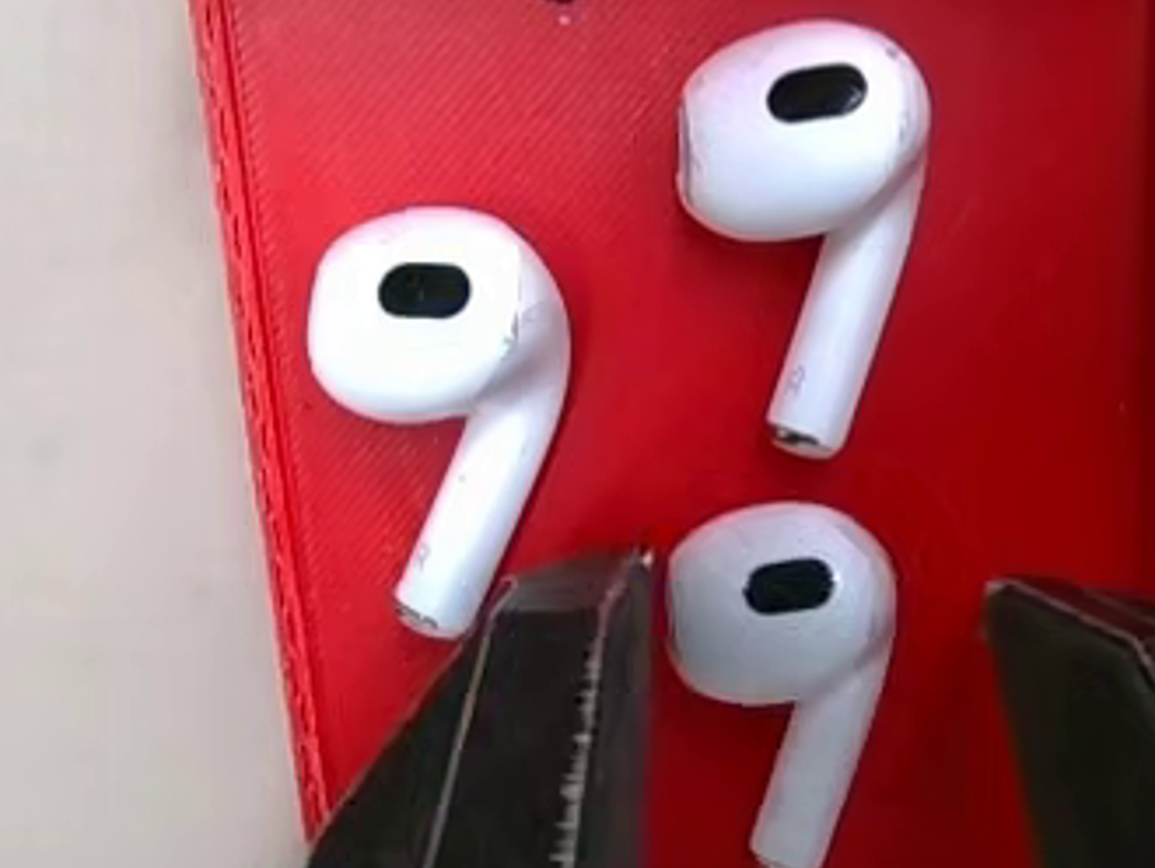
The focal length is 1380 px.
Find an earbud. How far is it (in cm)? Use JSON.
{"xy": [435, 313], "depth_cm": 9.3}
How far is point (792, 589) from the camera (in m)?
0.101
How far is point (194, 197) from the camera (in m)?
0.102
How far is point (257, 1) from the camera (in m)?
0.099
